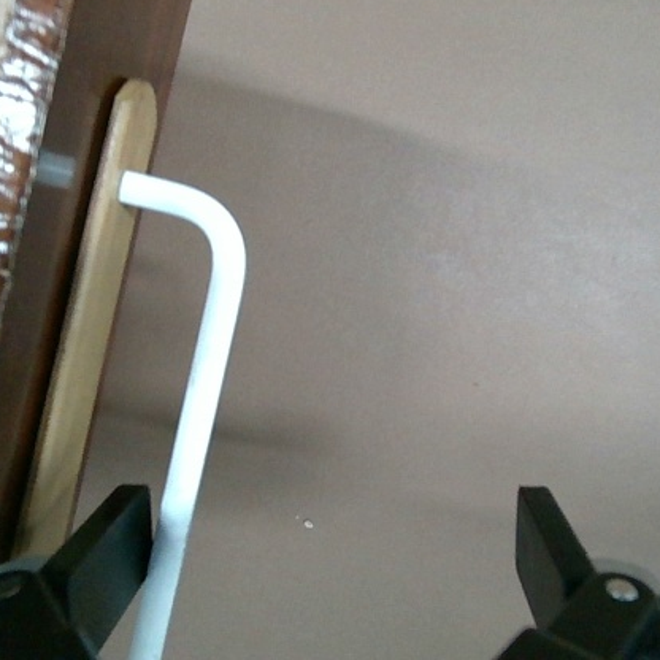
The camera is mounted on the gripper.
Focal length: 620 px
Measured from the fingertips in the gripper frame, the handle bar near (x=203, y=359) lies 28 mm left, 48 mm up and 24 mm back.
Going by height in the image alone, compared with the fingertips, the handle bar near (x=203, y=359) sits higher.
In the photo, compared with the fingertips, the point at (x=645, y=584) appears lower.
